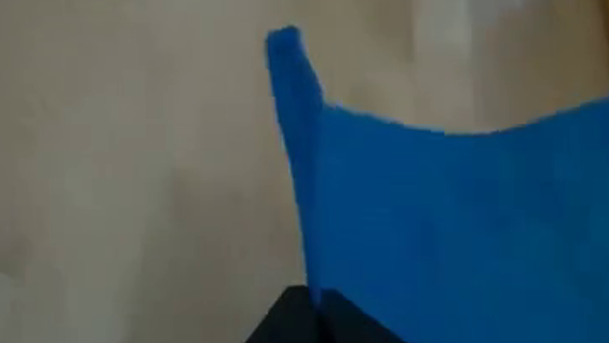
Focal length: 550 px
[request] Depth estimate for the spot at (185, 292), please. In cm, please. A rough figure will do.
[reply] 22 cm
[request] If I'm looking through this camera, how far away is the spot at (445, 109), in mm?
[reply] 345 mm
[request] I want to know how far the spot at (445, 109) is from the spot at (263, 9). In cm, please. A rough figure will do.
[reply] 12 cm
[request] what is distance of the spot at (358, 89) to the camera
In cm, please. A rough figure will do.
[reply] 32 cm
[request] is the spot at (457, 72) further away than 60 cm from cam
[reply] no
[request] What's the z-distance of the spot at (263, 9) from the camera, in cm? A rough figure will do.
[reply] 33 cm
